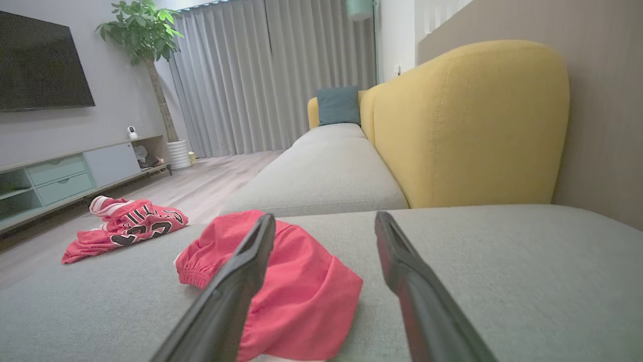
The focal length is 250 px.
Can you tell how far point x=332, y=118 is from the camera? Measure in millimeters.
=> 2702
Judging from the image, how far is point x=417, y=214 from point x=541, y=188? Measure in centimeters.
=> 33.9
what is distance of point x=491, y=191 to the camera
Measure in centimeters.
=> 55.6
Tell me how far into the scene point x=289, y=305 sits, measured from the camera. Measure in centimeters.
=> 21.7
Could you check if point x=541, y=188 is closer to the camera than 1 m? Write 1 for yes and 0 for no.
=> 1
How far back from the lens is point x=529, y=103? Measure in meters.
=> 0.486
